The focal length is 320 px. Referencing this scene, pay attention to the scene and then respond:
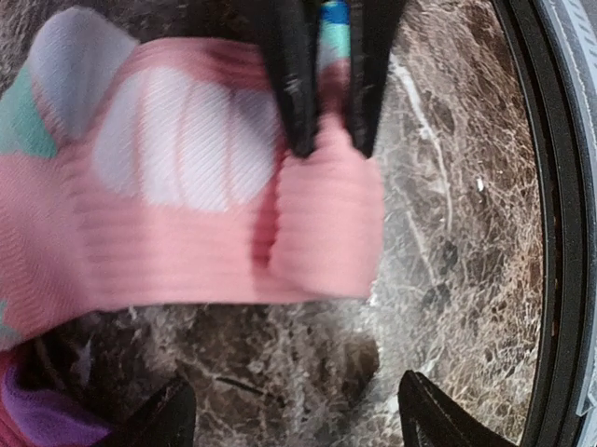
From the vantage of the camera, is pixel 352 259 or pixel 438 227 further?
pixel 438 227

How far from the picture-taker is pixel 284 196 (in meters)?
0.084

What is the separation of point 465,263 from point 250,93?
0.101 metres

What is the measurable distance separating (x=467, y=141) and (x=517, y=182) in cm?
3.4

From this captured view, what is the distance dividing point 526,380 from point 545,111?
0.141 m

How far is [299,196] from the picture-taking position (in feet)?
0.263

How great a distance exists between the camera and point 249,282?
9.3 cm

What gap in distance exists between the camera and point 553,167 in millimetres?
124

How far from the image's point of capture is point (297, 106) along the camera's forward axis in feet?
0.230

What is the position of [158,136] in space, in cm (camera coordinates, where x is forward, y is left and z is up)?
(8.4, 3.8, 2.5)

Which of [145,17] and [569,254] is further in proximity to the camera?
[569,254]

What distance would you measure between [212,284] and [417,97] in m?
0.101

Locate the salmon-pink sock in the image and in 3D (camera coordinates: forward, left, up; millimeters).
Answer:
[187, 223], at (88, 29, 0)

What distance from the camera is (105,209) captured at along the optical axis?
8.0cm

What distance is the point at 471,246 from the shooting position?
0.114m

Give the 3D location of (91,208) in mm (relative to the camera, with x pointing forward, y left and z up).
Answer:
(80, 57, 5)

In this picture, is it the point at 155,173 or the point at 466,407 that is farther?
the point at 466,407

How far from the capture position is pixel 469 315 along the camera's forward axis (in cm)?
11.4
